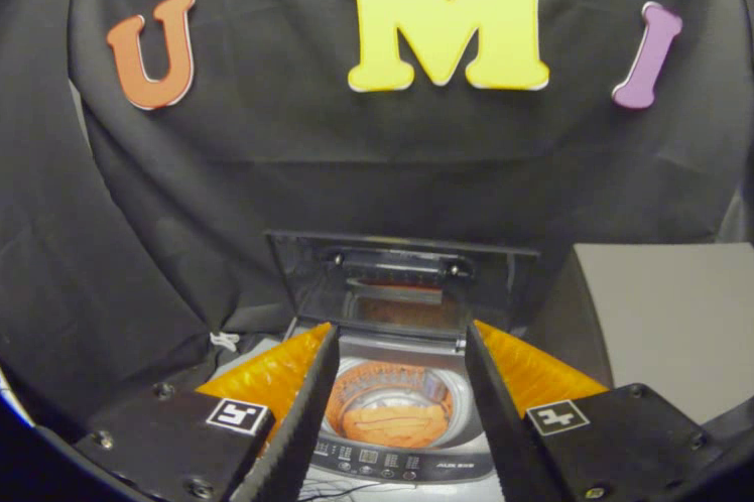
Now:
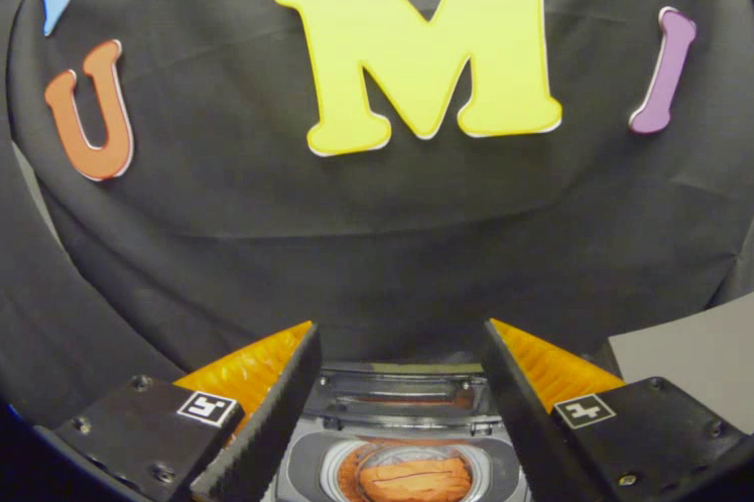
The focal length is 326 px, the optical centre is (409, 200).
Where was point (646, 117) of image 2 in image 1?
[629, 93]
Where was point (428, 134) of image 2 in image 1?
[442, 81]
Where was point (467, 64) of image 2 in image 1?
[475, 32]
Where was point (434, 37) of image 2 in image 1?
[453, 11]
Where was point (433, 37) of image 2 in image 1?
[452, 11]
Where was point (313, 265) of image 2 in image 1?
[334, 190]
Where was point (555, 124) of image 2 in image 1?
[544, 83]
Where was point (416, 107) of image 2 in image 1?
[435, 60]
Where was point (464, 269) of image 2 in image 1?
[462, 204]
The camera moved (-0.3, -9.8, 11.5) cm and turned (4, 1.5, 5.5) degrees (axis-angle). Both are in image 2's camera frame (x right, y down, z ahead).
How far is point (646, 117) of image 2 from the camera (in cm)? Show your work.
In image 1: (629, 93)
Lens distortion: too large to triangulate
Estimated depth ≈ 45.1 cm
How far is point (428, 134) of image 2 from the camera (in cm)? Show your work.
In image 1: (442, 81)
Lens distortion: too large to triangulate
Estimated depth ≈ 44.5 cm
